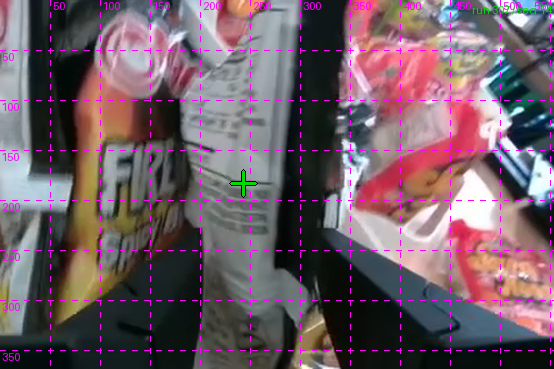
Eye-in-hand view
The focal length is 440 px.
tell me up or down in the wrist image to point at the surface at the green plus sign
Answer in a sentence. In the camera picture, the vertical way to aim at the surface at the green plus sign is up.
